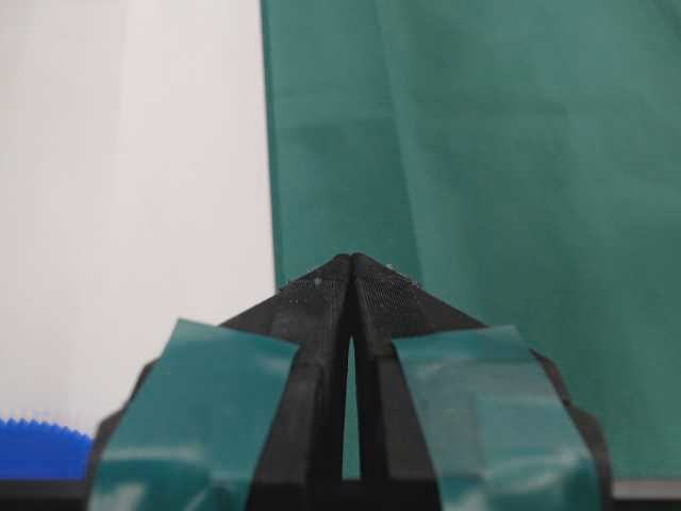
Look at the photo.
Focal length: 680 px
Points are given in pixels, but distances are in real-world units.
Measure the spot at pixel (120, 133) to the spot at pixel (425, 274), straight line. 175 mm
Please tell me the depth of the spot at pixel (120, 133) as seen from the camera. 355 mm
How far from the camera would you say the spot at pixel (35, 428) is? 243 mm
Identify whichever of the spot at pixel (321, 110) and the spot at pixel (425, 274) lies farther from the camera. the spot at pixel (321, 110)
Depth comparison between the spot at pixel (175, 391) and the spot at pixel (70, 88): which is farther? the spot at pixel (70, 88)
Compute the depth of the spot at pixel (42, 135) in camera coordinates. 352 mm
How far is the spot at pixel (42, 135) to the spot at pixel (35, 428)? 170 mm
